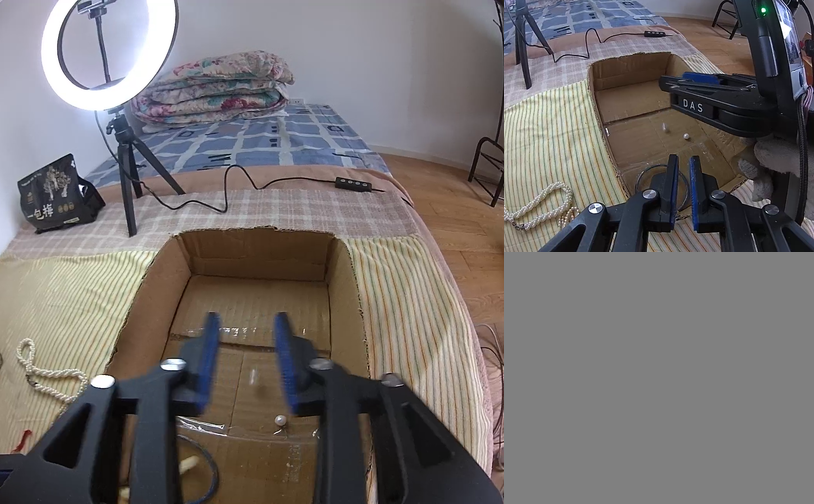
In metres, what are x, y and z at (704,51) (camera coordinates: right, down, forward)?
(0.340, -0.569, 1.200)

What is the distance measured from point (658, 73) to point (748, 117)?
0.899ft

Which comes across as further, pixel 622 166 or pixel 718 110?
pixel 622 166

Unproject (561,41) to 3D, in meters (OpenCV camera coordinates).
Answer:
(-0.295, -0.234, 0.406)

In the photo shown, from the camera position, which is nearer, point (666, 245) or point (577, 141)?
point (666, 245)

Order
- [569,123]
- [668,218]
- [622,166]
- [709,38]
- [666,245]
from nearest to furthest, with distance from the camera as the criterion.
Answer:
[668,218] → [666,245] → [622,166] → [569,123] → [709,38]

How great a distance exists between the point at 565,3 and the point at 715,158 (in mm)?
1114

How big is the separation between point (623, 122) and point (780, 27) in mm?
243

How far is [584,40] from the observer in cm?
42.3

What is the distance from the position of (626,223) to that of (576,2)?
110.0cm

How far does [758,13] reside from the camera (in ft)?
0.232

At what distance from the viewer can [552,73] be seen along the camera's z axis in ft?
1.060

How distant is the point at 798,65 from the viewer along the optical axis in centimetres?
7.8

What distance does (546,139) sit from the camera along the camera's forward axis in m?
0.232

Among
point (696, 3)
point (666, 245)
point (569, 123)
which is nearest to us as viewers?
point (666, 245)

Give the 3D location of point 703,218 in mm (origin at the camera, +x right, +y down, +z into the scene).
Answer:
(18, 41, 67)

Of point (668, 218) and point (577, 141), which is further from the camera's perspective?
point (577, 141)

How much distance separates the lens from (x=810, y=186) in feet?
0.242

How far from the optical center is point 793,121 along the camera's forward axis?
75 millimetres

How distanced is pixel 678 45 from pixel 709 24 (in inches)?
62.84

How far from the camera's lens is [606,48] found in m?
0.409

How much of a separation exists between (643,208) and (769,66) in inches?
3.82

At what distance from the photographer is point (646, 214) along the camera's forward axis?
7.1 centimetres
